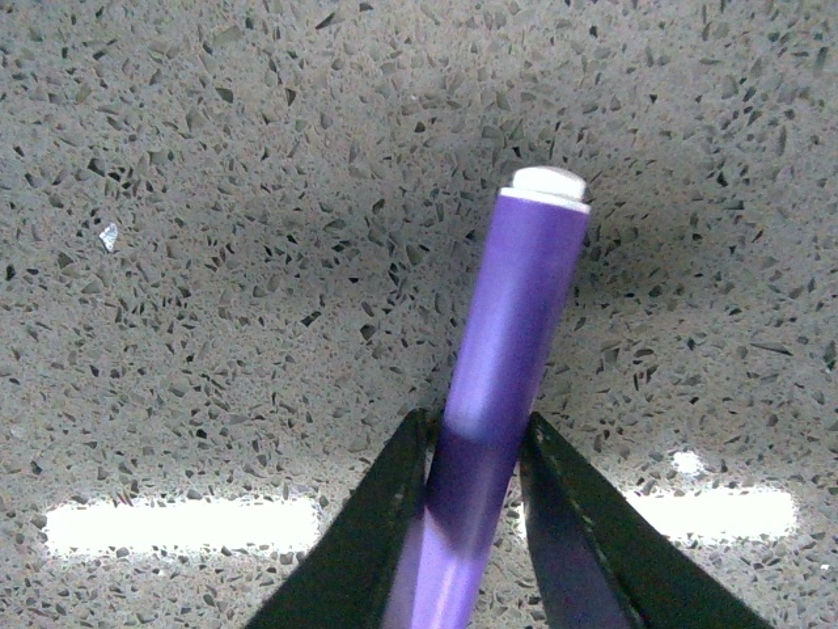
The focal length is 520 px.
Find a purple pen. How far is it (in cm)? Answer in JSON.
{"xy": [540, 222], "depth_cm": 7.8}
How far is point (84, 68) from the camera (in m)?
0.092
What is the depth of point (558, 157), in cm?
9.3
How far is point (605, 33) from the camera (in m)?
0.089
